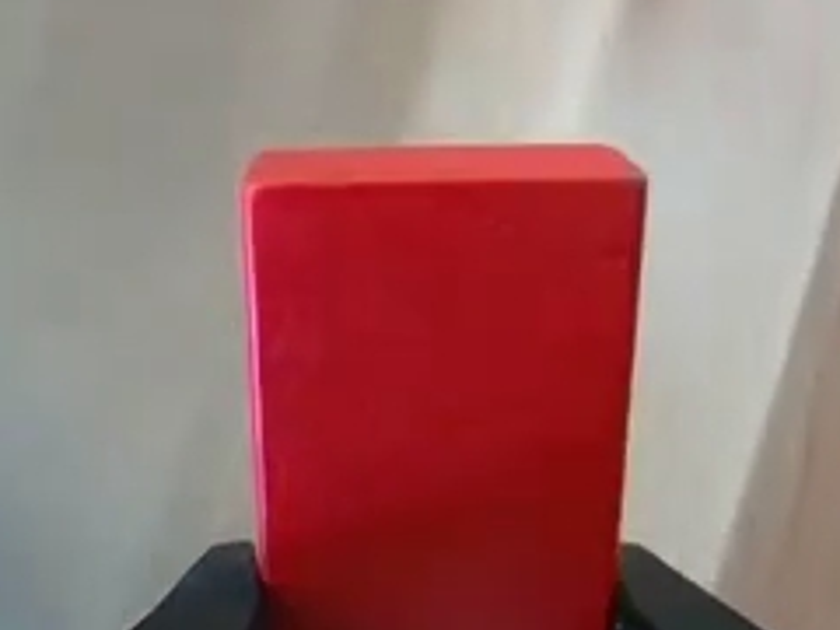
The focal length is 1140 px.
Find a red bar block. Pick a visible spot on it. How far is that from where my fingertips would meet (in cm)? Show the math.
Where the fingertips would meet: at (431, 608), depth ~ 11.0 cm
Red bar block: at (439, 257), depth ~ 8.1 cm
Ahead = object depth - fingertip depth = 8.1 - 11.0 = -2.9 cm
Right of the fingertips ~ -0.2 cm
Down from the fingertips ~ -3.0 cm
Total distance = sqrt(ahead**2 + right**2 + down**2) = sqrt((-2.9)**2 + (-0.2)**2 + (-3.0)**2) = 4.2 cm
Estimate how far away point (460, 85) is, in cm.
18.7
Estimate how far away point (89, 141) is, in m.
0.187
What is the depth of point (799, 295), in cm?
18.3
